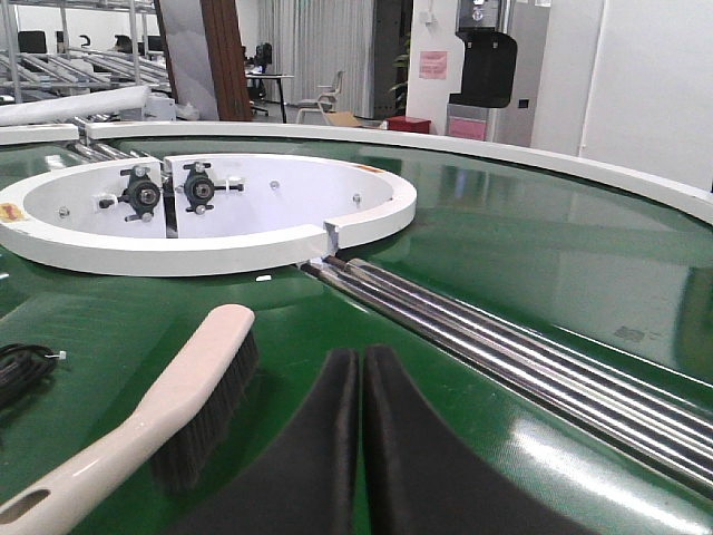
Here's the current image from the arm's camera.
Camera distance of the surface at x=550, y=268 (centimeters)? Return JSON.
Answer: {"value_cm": 71}
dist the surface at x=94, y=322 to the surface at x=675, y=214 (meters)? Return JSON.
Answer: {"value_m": 0.94}
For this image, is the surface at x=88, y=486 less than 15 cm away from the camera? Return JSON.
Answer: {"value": false}
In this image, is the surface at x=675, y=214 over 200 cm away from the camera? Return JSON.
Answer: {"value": false}
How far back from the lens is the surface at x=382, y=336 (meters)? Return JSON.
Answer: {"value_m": 0.52}
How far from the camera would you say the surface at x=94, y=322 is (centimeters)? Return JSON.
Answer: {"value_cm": 52}
